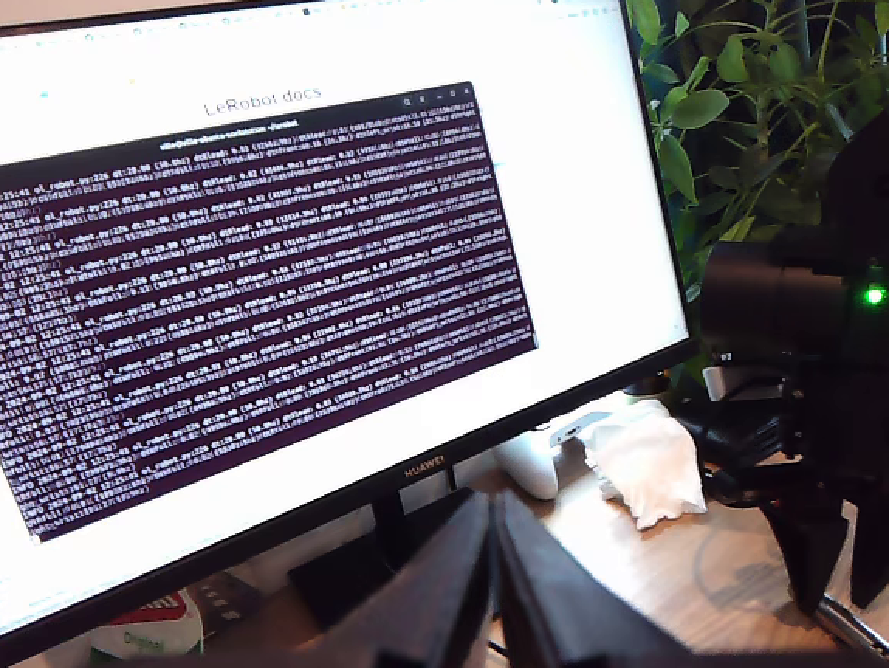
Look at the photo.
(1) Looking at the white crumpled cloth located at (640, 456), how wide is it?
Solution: 8.9cm, roughly.
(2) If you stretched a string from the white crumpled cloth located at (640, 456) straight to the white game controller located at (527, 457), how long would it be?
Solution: Around 10.5cm.
